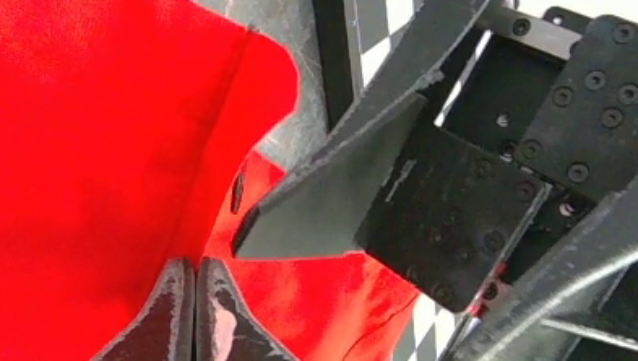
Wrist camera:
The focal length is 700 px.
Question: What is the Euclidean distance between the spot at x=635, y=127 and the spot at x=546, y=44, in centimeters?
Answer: Approx. 3.8 cm.

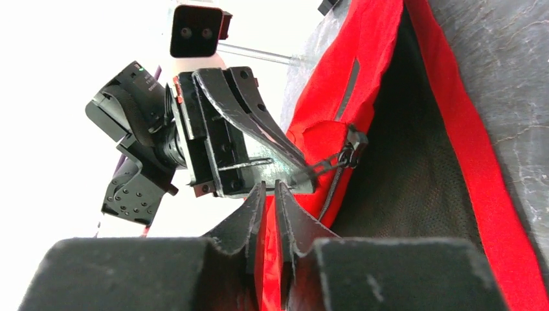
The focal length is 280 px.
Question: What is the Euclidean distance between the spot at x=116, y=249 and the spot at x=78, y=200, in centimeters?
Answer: Approx. 94.3 cm.

